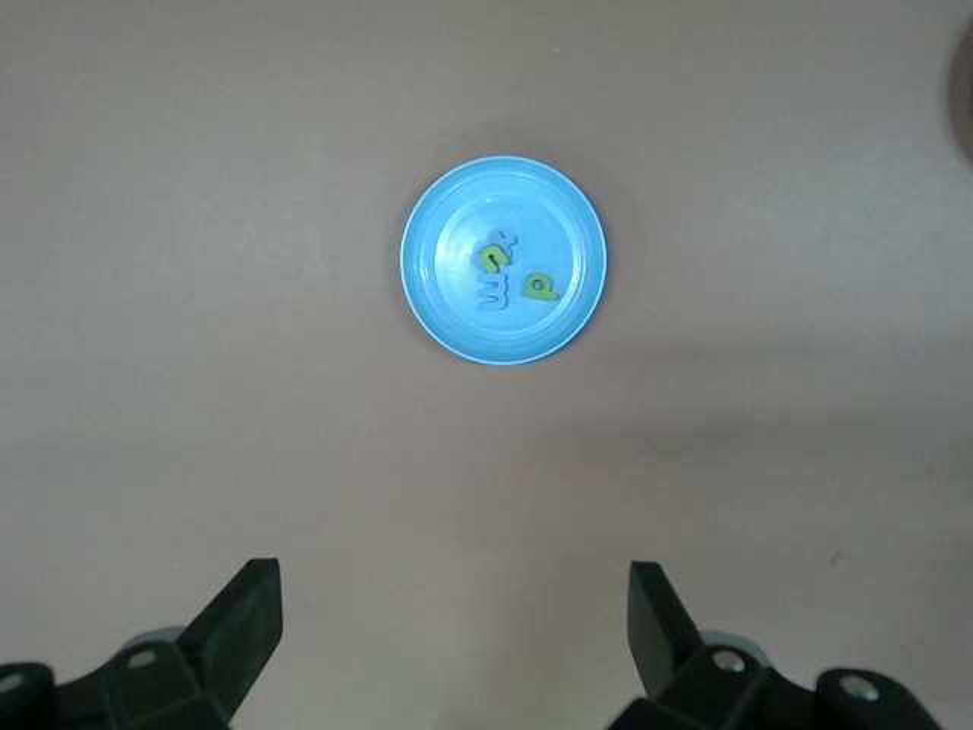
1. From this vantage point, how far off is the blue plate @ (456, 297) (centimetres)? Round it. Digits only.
59
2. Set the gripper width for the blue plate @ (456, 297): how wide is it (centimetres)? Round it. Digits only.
20
